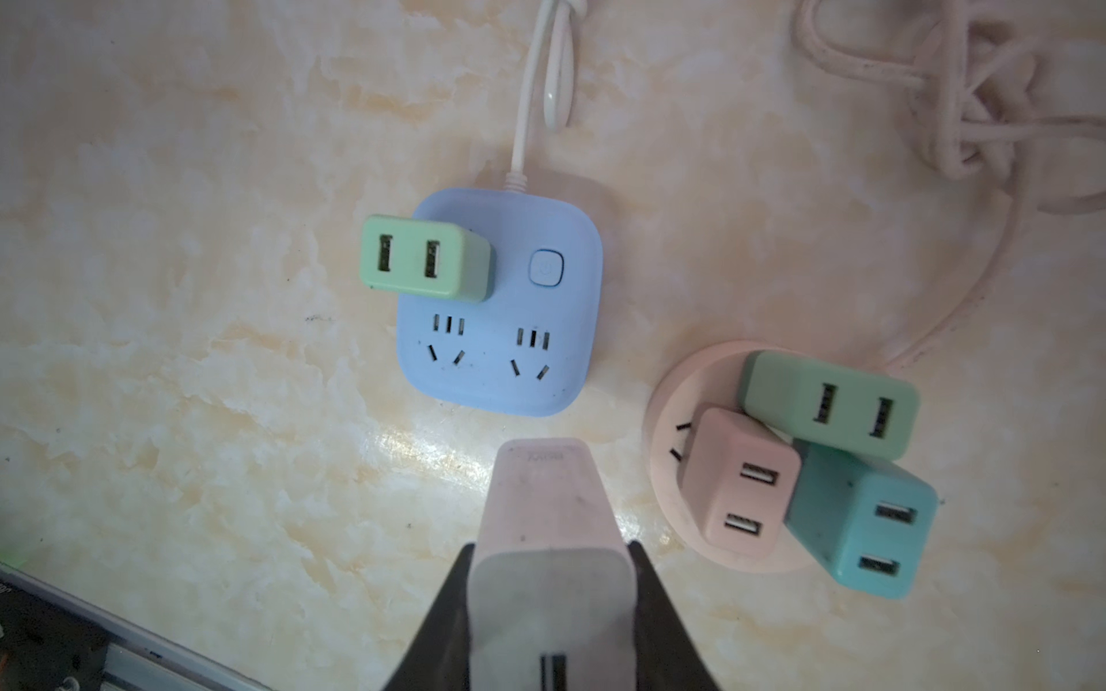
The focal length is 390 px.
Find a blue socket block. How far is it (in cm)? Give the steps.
Location: (862, 509)
Endpoints: (839, 582), (869, 459)
Span in the image = sqrt((869 - 839)**2 + (582 - 459)**2) = 127 px
Real span ~ 4.1 cm
Depth = focal length * real span / span in the image = 390 * 4.1 / 127 = 12.6 cm
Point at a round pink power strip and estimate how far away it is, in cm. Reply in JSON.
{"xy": [700, 382], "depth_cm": 17.7}
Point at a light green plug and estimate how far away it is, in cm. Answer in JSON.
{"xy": [420, 257], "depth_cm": 14.1}
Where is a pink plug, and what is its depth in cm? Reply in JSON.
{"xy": [739, 469], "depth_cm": 13.4}
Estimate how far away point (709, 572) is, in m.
0.21
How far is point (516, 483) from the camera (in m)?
0.10
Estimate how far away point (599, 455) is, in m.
0.22
